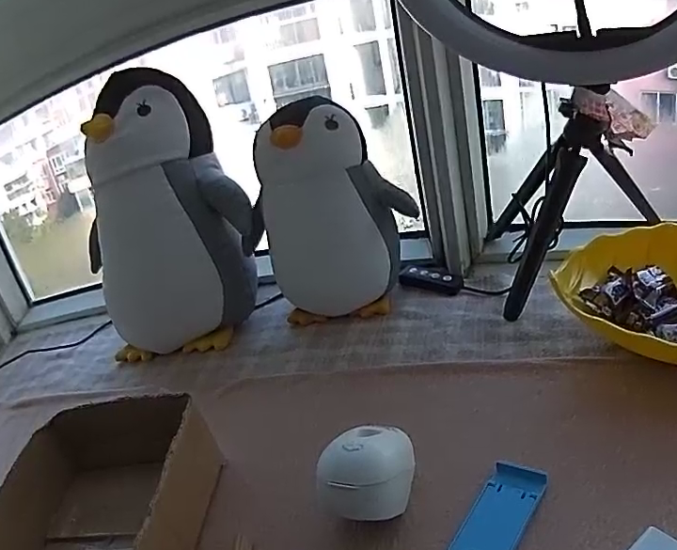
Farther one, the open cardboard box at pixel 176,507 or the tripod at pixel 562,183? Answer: tripod
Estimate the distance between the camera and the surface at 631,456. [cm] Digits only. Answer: 33.3
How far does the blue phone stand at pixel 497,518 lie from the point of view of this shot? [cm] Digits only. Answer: 31.6
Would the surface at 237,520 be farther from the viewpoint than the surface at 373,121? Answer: no
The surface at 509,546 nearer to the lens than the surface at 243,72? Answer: yes
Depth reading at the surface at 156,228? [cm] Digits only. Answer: 56.5
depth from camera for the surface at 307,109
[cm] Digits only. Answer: 51.6
